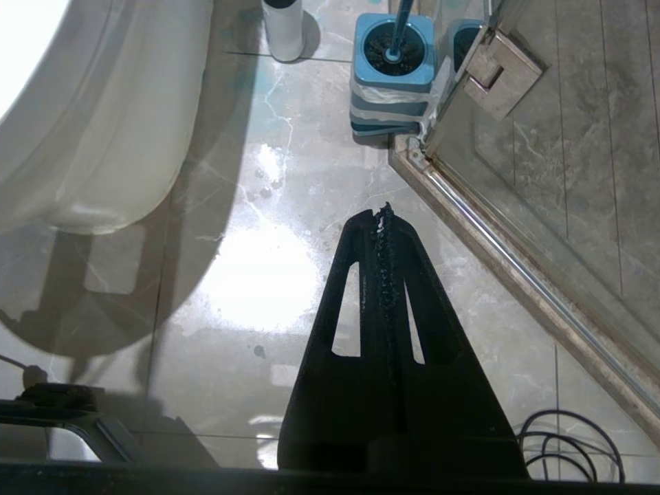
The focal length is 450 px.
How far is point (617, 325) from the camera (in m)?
0.587
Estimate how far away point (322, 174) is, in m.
0.696
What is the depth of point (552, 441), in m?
0.618
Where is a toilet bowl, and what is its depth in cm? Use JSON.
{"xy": [46, 102], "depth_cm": 26.7}
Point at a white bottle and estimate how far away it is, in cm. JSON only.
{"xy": [284, 31], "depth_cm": 65.9}
